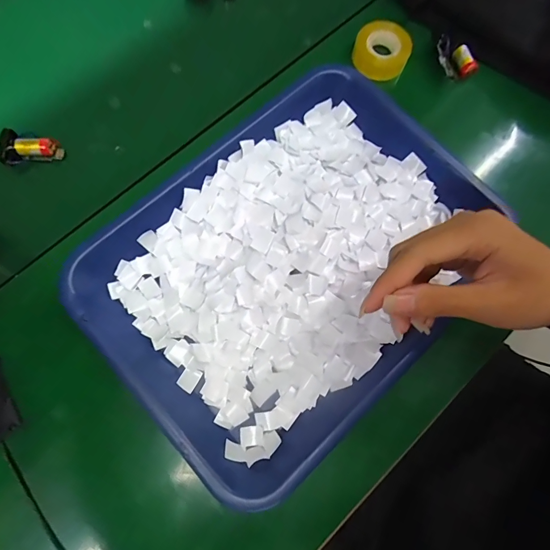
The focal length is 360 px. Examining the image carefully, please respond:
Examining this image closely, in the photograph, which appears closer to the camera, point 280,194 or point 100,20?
point 280,194

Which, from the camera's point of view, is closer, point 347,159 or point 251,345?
point 251,345

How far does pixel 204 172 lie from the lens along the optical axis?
1.037ft

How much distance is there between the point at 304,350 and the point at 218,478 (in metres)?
0.114

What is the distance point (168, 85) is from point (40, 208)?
179 millimetres

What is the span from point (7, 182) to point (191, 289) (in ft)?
0.691

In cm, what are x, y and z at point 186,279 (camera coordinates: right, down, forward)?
(-7.8, 0.4, 31.3)

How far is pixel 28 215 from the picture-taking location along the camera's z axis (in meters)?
0.344

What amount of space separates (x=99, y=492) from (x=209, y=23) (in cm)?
50.8

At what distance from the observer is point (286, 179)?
12.57 inches

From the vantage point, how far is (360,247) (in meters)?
0.309

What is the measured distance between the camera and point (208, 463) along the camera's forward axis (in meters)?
0.263

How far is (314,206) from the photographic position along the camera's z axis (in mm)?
308

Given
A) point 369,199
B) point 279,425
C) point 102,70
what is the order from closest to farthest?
1. point 279,425
2. point 369,199
3. point 102,70

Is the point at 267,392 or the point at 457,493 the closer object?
the point at 267,392

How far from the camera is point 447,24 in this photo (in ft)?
1.299

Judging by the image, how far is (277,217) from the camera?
1.017ft

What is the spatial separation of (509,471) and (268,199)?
377mm

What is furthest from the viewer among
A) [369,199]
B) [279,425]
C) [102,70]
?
[102,70]

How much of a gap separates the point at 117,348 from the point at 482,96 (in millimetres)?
472

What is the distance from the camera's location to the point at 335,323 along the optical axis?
30.0 centimetres

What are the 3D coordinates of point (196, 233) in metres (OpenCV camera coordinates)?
(-0.071, -0.037, 0.322)

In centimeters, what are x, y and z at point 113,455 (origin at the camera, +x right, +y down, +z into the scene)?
(-17.3, 19.4, 38.3)
